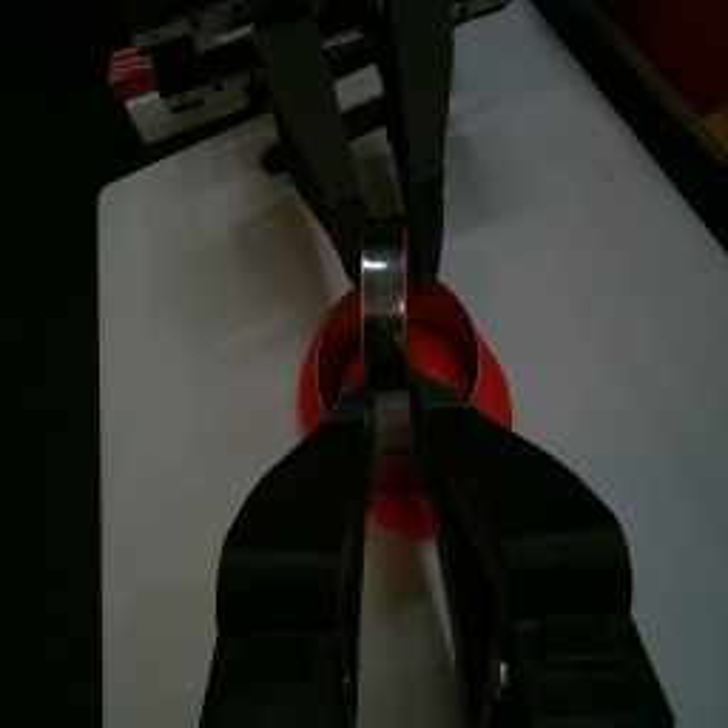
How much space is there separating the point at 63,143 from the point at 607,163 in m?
0.330

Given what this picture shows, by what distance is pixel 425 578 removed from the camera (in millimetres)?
158

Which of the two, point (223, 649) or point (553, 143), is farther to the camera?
point (553, 143)

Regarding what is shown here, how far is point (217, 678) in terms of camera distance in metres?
0.067

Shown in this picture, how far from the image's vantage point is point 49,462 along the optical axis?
0.199 m

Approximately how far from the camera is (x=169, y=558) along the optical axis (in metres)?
0.173

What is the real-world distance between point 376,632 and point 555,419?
9.0 centimetres

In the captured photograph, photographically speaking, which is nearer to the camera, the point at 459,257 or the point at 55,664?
the point at 55,664

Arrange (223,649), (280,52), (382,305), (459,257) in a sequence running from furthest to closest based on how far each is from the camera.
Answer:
(459,257), (280,52), (382,305), (223,649)

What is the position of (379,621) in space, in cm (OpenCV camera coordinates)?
(0.7, 6.7, 15.4)

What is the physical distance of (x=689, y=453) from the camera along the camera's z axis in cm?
16.0

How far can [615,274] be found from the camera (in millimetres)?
193

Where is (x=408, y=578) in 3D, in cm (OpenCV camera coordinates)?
(1.7, 5.7, 15.8)

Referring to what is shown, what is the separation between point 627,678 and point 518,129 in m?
0.219

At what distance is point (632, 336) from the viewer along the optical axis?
181 mm

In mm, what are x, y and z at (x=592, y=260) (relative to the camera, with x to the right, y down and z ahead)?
(104, -35, 198)

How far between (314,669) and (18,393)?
0.221 m

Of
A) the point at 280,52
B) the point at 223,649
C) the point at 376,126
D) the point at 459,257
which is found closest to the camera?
the point at 223,649

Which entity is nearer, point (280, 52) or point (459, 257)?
point (280, 52)

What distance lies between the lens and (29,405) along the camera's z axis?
21.2 centimetres

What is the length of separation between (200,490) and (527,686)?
0.490 ft

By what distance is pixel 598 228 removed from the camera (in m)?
0.204

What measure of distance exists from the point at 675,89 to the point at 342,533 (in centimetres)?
25.9
